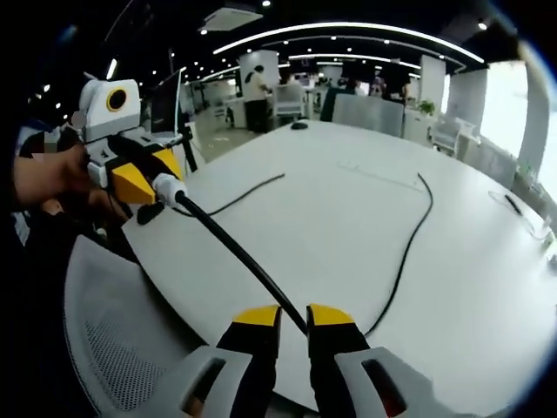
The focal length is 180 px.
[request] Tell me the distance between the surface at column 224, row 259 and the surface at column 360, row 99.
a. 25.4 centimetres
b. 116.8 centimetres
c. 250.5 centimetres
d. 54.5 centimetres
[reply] b. 116.8 centimetres
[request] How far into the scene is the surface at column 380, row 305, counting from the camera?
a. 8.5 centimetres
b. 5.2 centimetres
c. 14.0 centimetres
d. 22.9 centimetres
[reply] d. 22.9 centimetres
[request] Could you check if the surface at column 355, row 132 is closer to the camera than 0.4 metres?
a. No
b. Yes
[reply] a. No
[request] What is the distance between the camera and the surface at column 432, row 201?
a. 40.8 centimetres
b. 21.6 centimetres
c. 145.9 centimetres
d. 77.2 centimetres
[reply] a. 40.8 centimetres
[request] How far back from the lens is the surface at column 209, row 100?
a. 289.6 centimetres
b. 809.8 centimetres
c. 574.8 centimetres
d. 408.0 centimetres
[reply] d. 408.0 centimetres
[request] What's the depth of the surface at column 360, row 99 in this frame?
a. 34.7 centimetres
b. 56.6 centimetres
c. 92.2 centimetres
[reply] c. 92.2 centimetres
